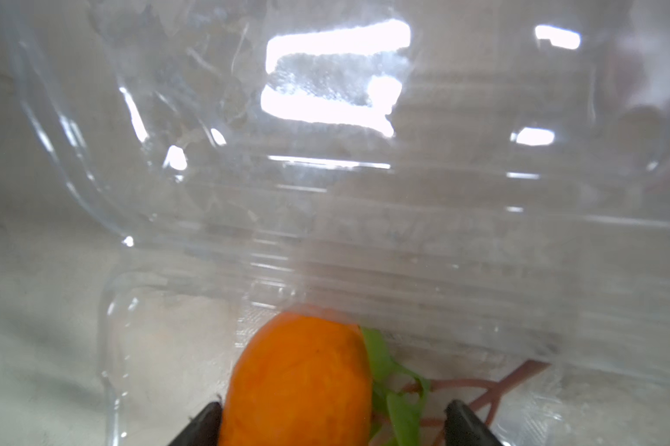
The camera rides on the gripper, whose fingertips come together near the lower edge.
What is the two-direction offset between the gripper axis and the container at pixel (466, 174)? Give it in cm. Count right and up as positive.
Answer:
[5.1, 6.4]
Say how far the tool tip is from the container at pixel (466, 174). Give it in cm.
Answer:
9.8
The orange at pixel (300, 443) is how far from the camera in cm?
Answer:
7.7
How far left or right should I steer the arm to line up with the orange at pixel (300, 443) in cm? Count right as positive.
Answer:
-1.0
